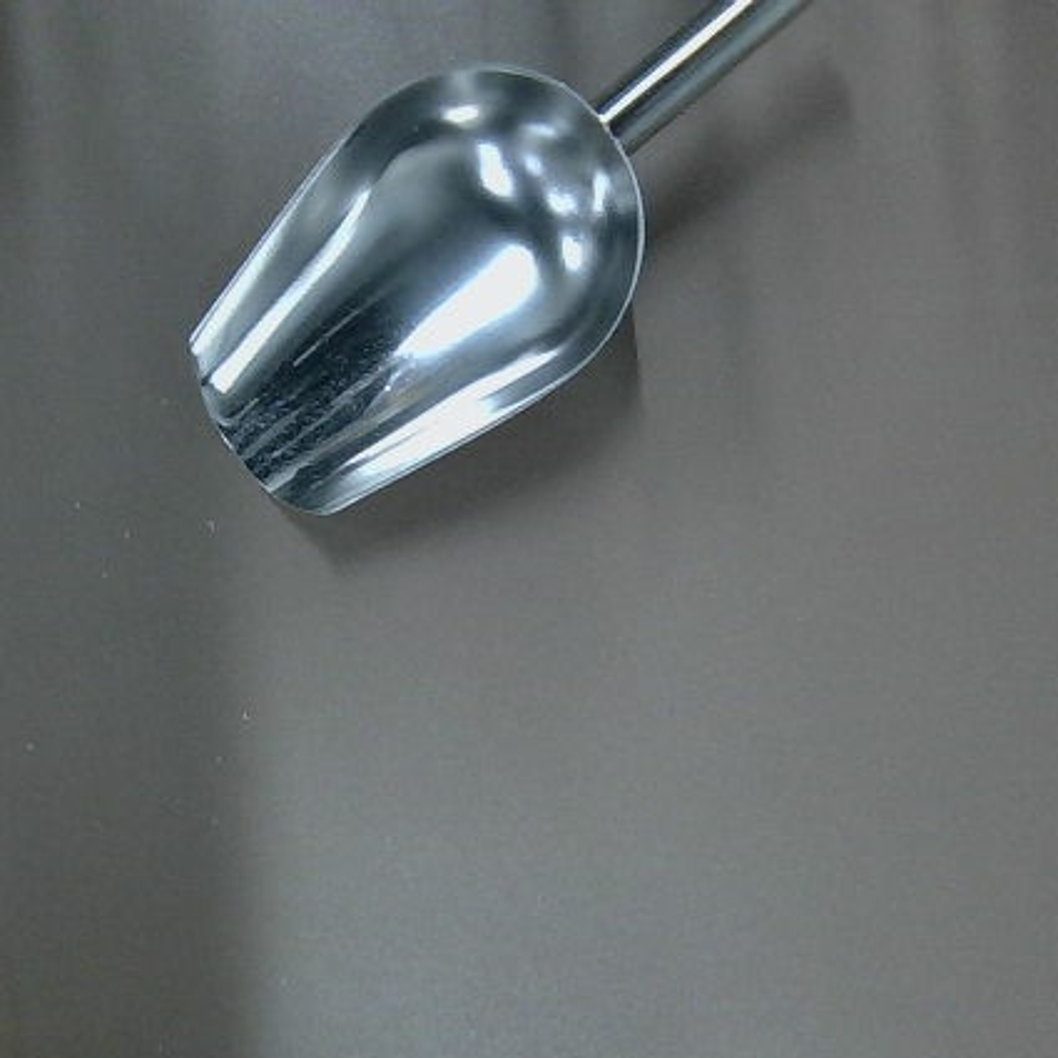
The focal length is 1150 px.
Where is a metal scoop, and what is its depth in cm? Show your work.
Position in the image: (426, 287)
Opposite edges: (392, 94), (615, 329)
Apparent size = √((615 − 392)² + (329 − 94)²) = 324 px
Real size ≈ 9.4 cm
Distance from the camera = focal length × real size ÷ apparent size = 1150 × 9.4 ÷ 324 = 33.4 cm
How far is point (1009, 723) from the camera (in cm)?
36.9
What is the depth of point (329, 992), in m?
0.373
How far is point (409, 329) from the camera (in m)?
0.339
